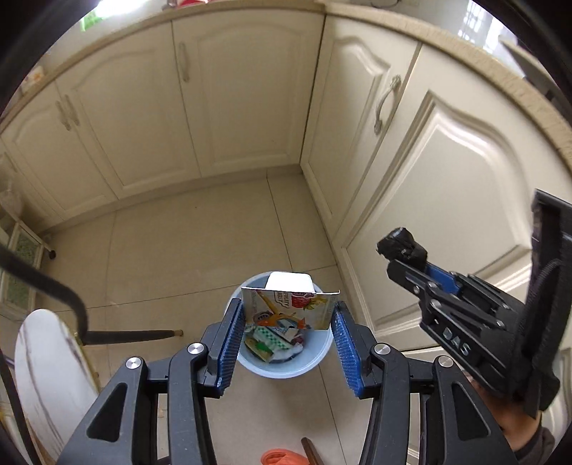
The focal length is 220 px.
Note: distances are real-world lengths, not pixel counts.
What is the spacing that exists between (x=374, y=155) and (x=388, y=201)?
10.9cm

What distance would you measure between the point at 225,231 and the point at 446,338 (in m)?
0.84

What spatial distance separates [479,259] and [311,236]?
0.66m

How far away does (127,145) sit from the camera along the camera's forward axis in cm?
58.8

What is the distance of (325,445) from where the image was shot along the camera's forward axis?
54.1 cm

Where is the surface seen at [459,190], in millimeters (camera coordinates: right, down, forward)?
(258, -92, 261)

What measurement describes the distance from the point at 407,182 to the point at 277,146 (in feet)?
2.00

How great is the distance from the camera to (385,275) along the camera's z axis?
52.9 centimetres

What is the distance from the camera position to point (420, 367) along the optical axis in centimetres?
6.8

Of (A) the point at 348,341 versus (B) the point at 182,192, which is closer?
(A) the point at 348,341

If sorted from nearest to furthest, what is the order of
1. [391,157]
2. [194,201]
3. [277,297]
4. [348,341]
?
[348,341]
[277,297]
[391,157]
[194,201]

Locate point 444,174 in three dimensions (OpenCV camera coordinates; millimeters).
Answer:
(247, -124, 283)

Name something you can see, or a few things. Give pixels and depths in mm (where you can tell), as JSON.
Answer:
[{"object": "black wad", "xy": [400, 245]}, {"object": "printed carton", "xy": [290, 310], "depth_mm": 119}, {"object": "pale blue bin", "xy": [315, 361]}]

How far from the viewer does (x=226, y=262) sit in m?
0.80

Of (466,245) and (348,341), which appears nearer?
(348,341)

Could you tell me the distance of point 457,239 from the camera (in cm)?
28.8

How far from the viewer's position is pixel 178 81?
47.2cm

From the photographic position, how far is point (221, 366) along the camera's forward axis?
7.2 centimetres
